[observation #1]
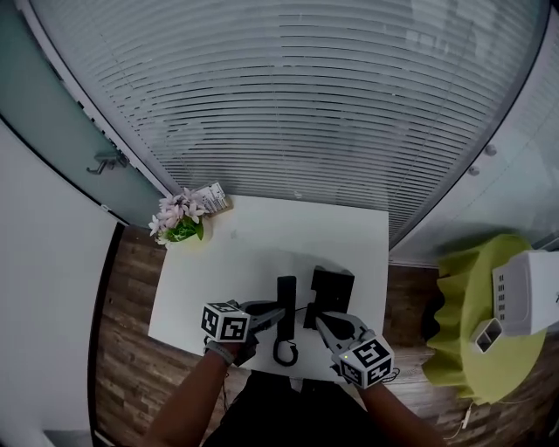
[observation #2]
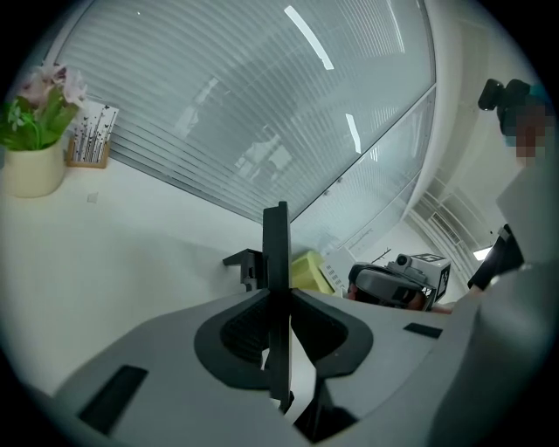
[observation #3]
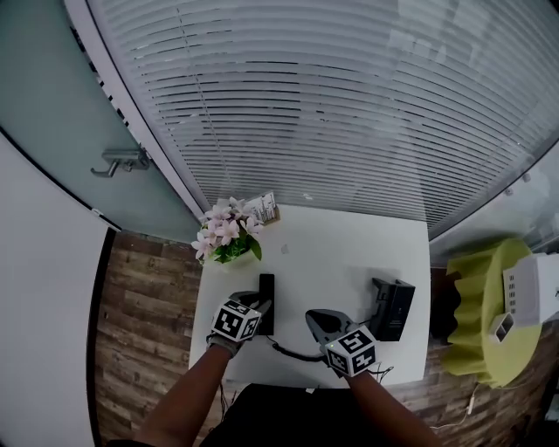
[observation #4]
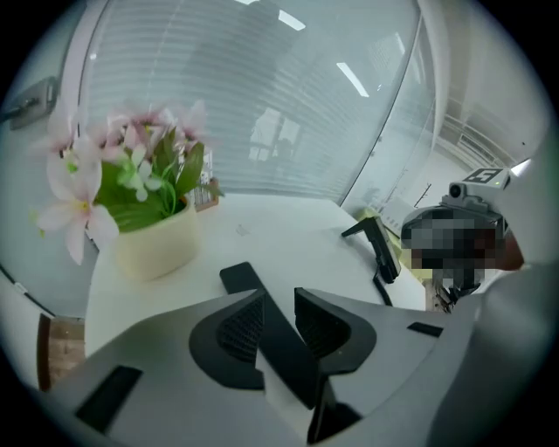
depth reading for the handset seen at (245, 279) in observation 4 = 16 centimetres.
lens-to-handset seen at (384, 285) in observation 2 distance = 13 centimetres.
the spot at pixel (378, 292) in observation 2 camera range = 13 centimetres.
